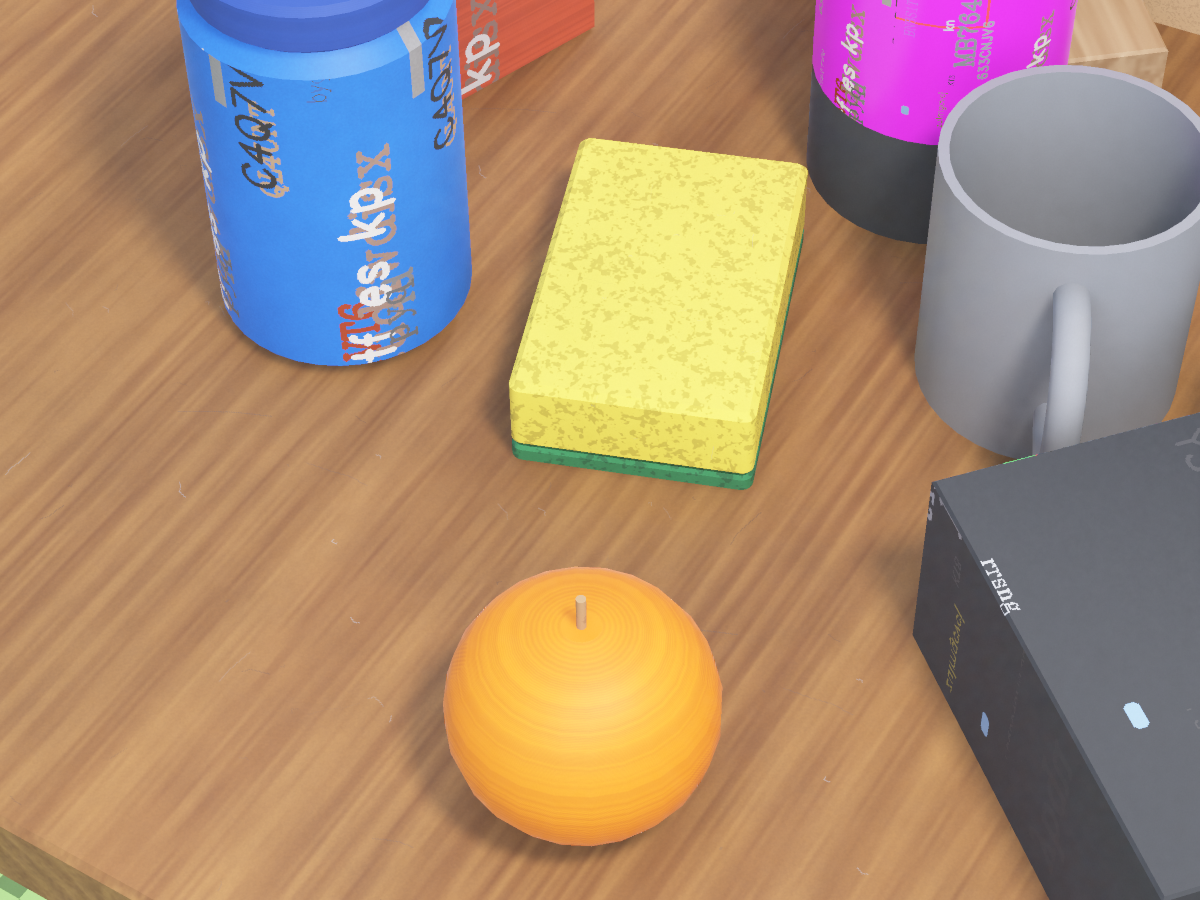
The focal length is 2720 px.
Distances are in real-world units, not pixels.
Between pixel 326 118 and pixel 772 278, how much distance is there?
0.139 meters

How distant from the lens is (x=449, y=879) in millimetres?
673

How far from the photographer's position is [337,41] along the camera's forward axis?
0.699 metres

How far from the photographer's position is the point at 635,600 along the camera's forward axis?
65.4cm

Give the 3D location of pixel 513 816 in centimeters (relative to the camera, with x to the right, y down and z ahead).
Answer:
(-2.1, 8.8, 65.2)

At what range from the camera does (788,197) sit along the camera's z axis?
31.19 inches

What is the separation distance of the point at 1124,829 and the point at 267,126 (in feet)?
0.946

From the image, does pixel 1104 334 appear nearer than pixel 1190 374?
Yes

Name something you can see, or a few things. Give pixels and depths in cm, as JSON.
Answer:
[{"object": "sponge", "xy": [660, 314], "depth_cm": 76.1}]

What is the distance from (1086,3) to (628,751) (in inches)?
13.53

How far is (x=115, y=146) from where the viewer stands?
0.856m

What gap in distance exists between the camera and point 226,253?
2.531ft

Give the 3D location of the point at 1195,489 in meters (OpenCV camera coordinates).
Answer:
(0.147, 0.010, 0.673)

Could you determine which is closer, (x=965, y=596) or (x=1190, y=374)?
(x=965, y=596)

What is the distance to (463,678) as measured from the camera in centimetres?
65.3

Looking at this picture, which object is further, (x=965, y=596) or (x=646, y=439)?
(x=646, y=439)

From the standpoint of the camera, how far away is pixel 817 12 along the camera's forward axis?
800mm

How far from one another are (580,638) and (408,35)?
0.569 ft
